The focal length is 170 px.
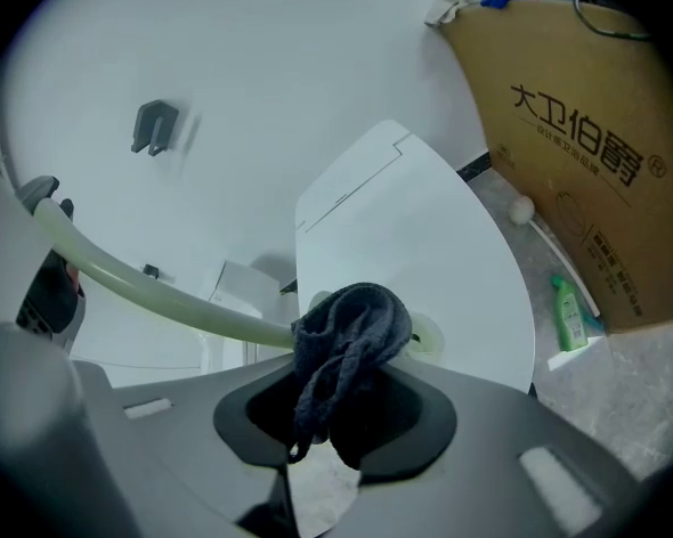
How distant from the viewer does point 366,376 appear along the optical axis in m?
0.08

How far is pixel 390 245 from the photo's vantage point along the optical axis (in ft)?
0.87

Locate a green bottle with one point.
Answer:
[566, 310]

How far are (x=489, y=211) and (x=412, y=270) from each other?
26.93 inches

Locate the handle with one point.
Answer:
[143, 284]

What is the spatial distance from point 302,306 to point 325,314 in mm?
300

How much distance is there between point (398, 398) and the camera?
65 millimetres

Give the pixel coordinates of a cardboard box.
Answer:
[576,140]

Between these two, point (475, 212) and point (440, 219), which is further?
point (440, 219)

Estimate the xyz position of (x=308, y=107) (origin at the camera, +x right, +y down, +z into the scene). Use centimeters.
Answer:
(-8.7, -50.0, 41.0)

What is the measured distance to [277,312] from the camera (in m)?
0.84

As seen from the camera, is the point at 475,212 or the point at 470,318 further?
the point at 475,212

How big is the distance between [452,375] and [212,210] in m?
0.94

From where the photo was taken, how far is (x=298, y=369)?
0.08 m

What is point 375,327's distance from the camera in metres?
0.09

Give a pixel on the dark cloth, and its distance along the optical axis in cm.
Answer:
(347, 340), 8.6 cm

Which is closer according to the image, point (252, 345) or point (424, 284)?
point (424, 284)

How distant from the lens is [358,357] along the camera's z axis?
0.08 meters

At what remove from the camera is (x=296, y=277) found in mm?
1224

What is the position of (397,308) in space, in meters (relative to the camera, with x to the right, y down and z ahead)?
(0.035, 0.023, 0.095)

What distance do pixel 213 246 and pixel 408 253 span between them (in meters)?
1.04
